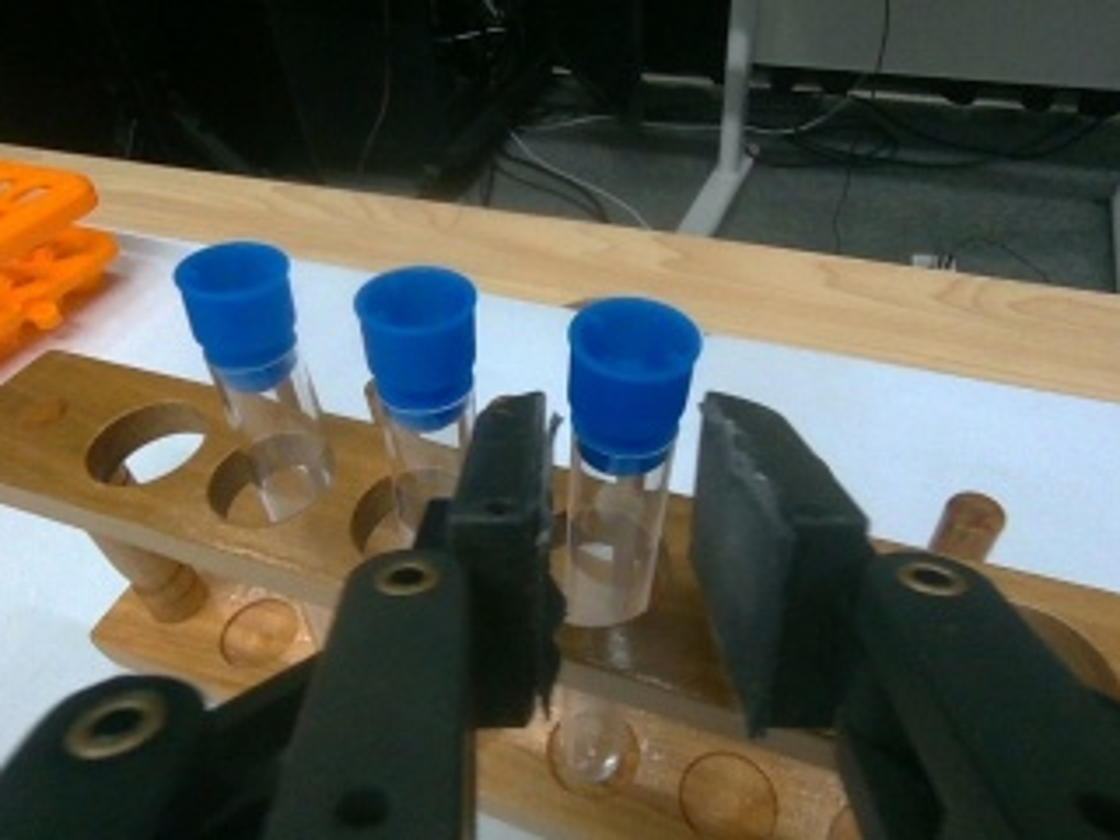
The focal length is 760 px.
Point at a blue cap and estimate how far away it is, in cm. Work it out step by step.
Pixel: (635, 341)
Edges: (635, 299), (635, 470)
Apparent span = 470 − 299 = 171 px
True span ≈ 1.8 cm
Depth = focal length × true span / apparent span = 760 × 1.8 / 171 = 8.0 cm
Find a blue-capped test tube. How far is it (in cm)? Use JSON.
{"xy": [418, 302], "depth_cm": 10.5}
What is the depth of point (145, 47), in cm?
135.5
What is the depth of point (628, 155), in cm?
179.8
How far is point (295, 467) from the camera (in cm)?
13.3
